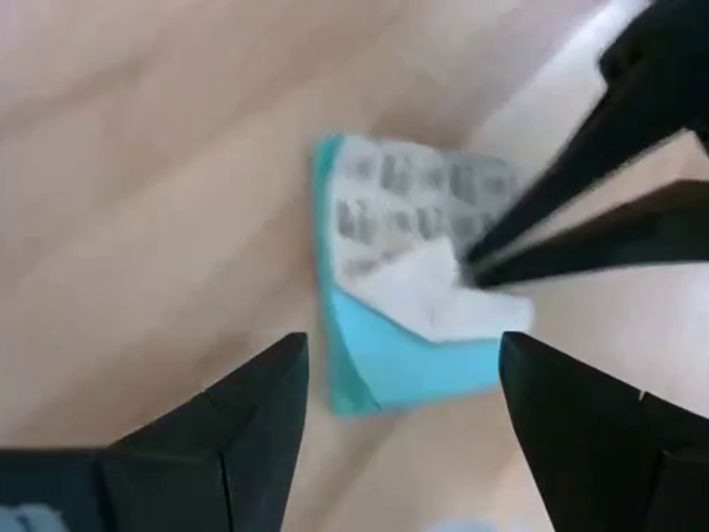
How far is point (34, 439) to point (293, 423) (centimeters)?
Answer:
about 5.4 centimeters
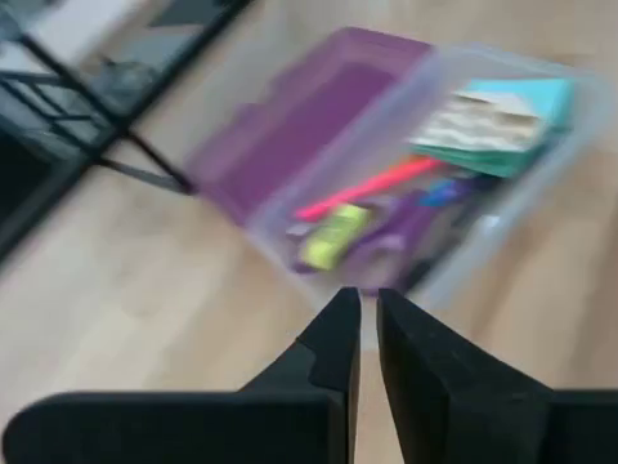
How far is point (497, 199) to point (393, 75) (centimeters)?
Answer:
about 17.4 centimeters
